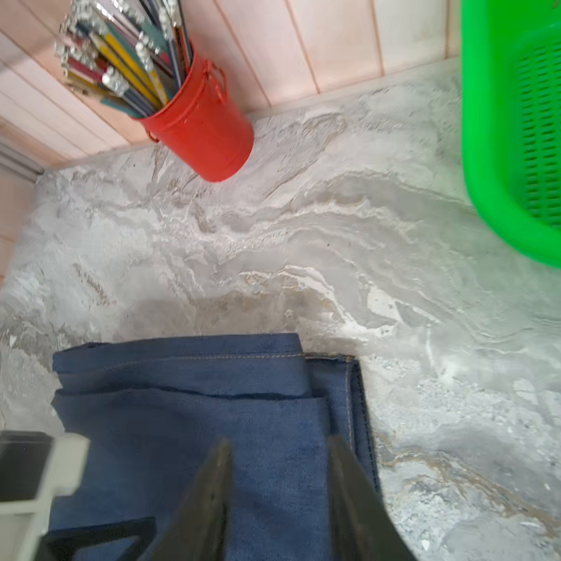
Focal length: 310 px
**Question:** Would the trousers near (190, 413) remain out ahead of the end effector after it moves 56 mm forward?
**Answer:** Yes

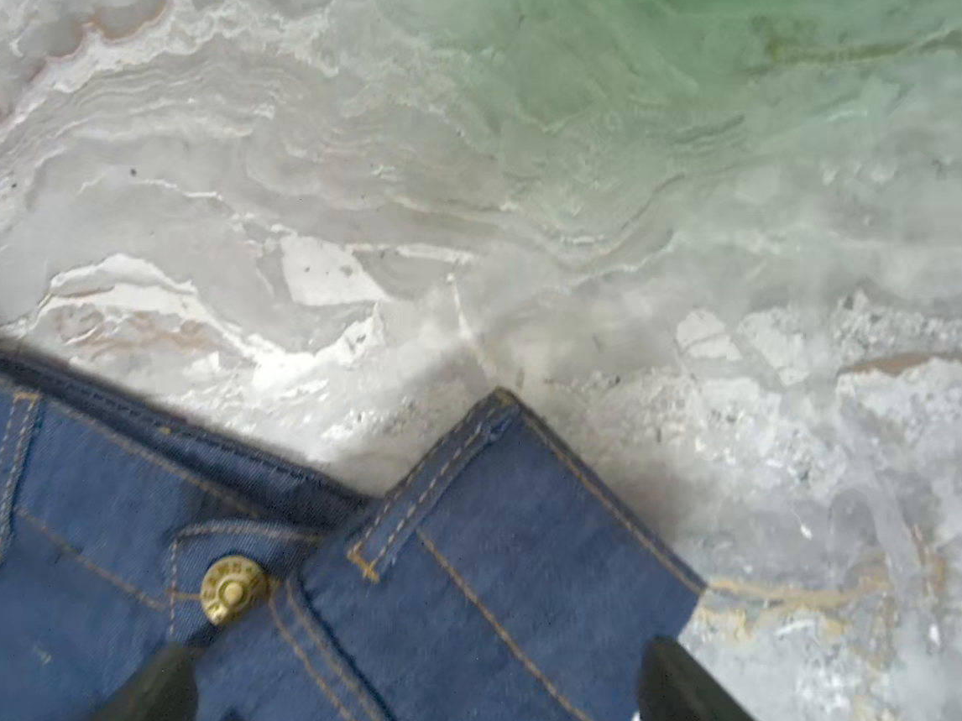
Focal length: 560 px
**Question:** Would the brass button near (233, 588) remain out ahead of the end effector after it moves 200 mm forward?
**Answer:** No

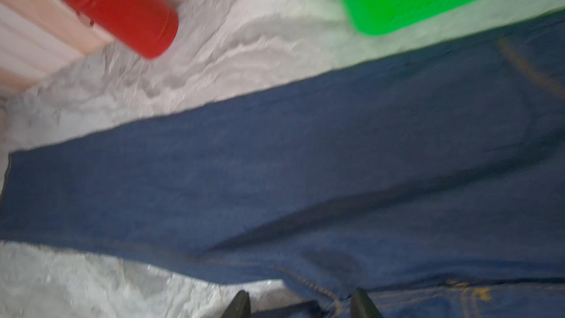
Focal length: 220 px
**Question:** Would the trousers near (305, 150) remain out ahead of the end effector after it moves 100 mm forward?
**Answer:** Yes

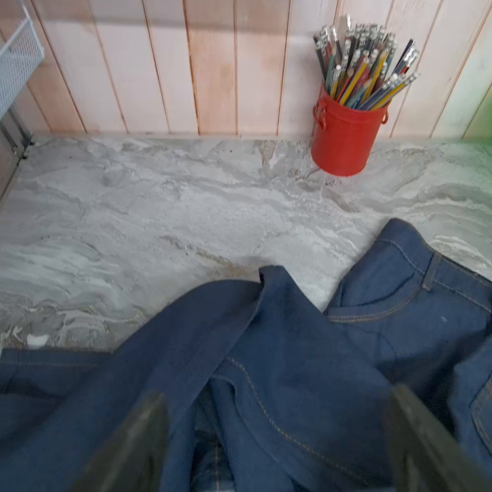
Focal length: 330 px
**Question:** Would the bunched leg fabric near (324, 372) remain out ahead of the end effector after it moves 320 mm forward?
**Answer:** No

